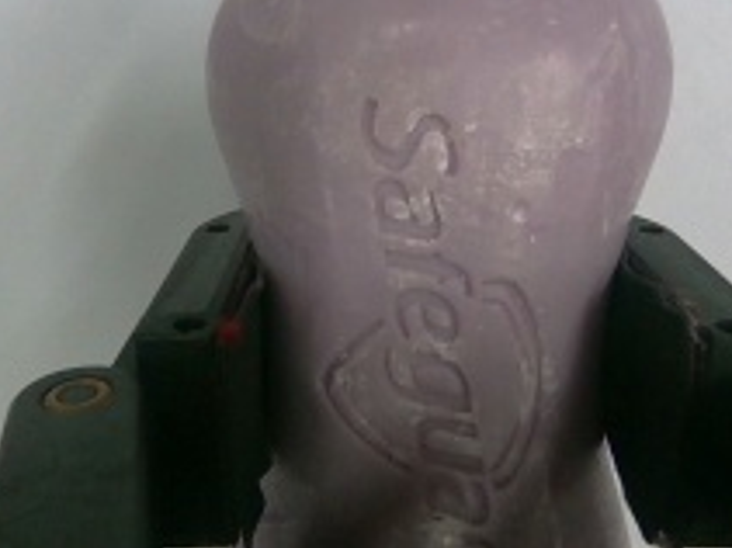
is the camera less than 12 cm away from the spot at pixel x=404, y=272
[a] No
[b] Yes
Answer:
b
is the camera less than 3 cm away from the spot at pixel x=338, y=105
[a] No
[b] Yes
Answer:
a
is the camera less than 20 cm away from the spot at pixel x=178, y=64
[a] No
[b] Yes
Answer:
b
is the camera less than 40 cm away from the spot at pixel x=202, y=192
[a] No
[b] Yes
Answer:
b
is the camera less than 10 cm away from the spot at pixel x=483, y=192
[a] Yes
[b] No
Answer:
a
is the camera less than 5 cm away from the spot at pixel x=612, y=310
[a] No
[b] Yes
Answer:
a
